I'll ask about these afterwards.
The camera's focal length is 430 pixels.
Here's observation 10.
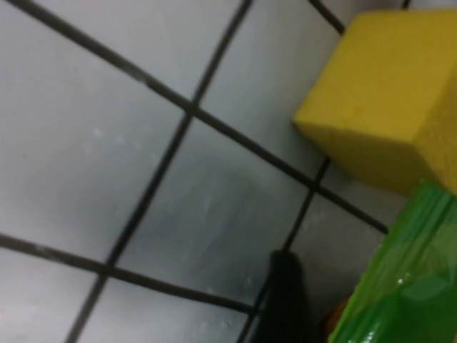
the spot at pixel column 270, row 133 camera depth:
117 mm
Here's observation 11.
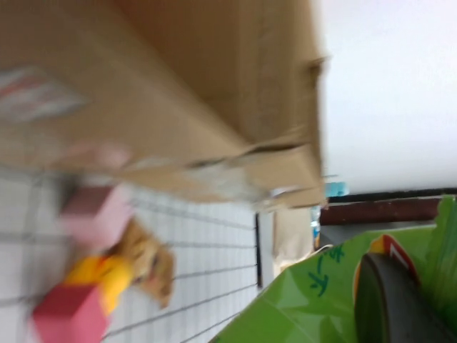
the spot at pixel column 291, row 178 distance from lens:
393 mm
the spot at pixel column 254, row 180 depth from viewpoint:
393 mm
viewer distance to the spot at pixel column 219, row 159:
300 mm
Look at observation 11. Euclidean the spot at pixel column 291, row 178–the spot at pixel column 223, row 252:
375 mm
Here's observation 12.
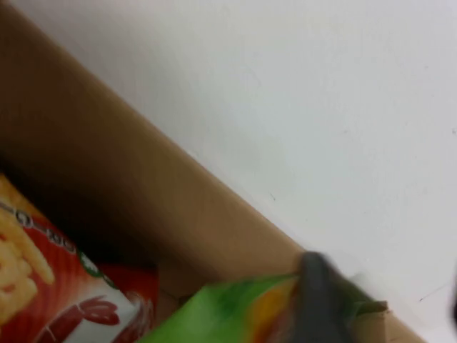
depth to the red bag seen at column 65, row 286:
187 mm
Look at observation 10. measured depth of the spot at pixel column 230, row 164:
112 mm
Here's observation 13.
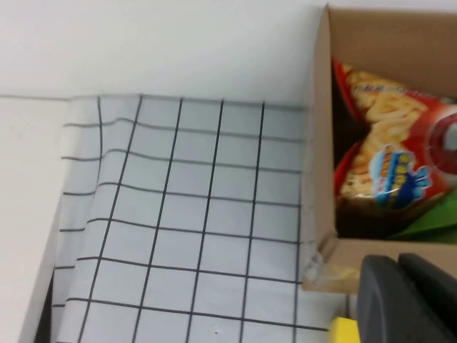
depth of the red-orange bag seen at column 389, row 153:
358 mm
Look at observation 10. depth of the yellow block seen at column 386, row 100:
100 mm
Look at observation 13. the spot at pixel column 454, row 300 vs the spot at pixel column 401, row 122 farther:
the spot at pixel column 401, row 122
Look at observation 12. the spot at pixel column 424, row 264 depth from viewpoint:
355 mm
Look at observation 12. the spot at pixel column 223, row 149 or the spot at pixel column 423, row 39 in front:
the spot at pixel column 423, row 39
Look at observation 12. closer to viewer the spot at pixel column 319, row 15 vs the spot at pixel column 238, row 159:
the spot at pixel column 319, row 15
